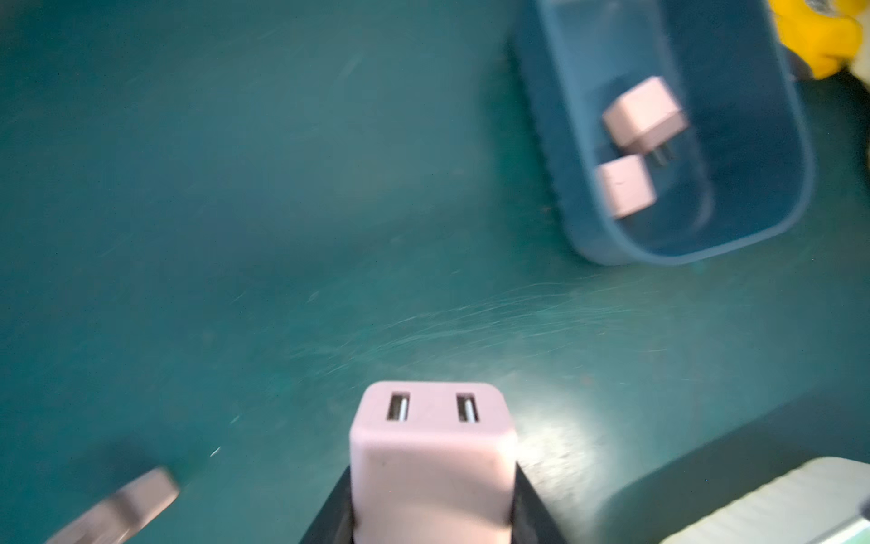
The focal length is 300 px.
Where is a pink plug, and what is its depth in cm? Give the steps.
Pixel: (431, 425)
Edges: (350, 462), (515, 462)
Span in the image = 515 - 350 = 165 px
Physical span ≈ 4.0 cm
Distance = focal length × physical span / span in the image = 300 × 4.0 / 165 = 7.3 cm
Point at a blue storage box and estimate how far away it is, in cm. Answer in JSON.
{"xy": [555, 142], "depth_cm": 21.1}
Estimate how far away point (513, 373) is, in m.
0.242
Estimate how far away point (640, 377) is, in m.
0.253
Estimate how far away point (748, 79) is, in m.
0.223
